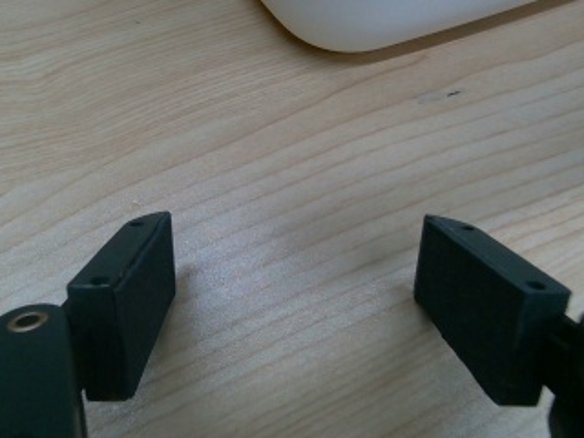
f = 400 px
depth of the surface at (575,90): 16 centimetres
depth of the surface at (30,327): 6 centimetres
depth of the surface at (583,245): 12 centimetres
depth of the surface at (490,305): 7 centimetres
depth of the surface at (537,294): 6 centimetres
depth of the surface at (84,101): 13 centimetres
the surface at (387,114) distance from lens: 14 centimetres
